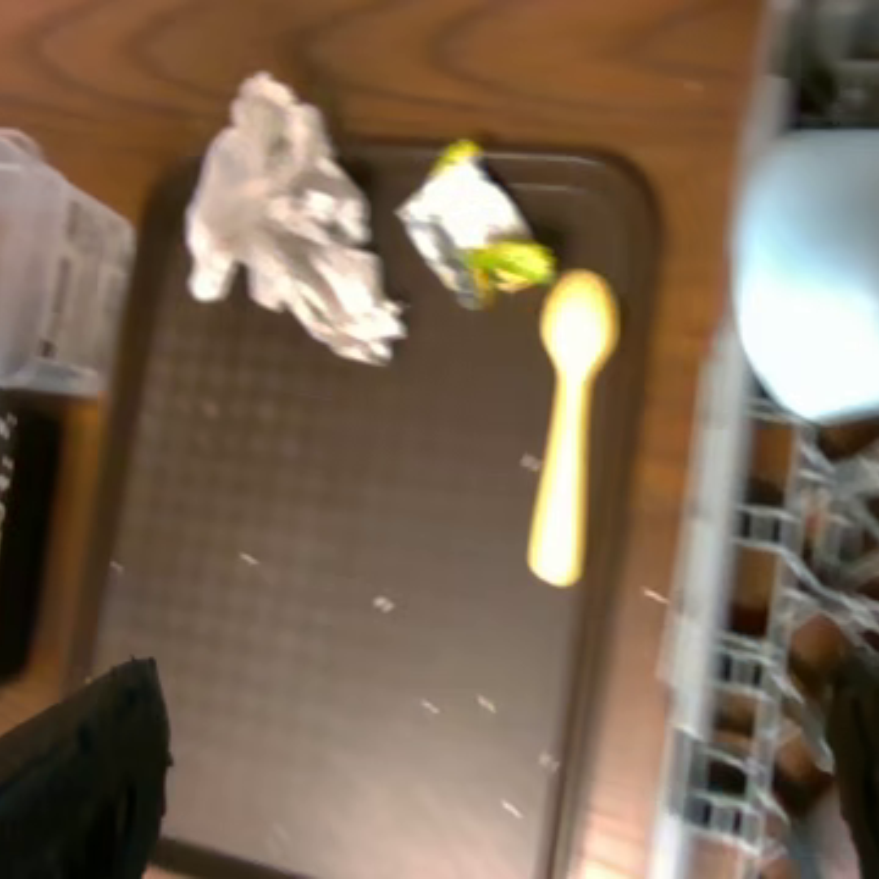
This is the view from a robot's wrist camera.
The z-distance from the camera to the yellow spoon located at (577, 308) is 40.6 centimetres.
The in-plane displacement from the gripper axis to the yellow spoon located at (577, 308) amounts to 4.7 centimetres right and 3.9 centimetres down.
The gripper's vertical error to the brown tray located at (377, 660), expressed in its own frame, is 21.1 centimetres down.
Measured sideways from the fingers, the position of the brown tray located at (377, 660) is 5.6 centimetres left.
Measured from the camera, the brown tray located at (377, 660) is 41.9 centimetres away.
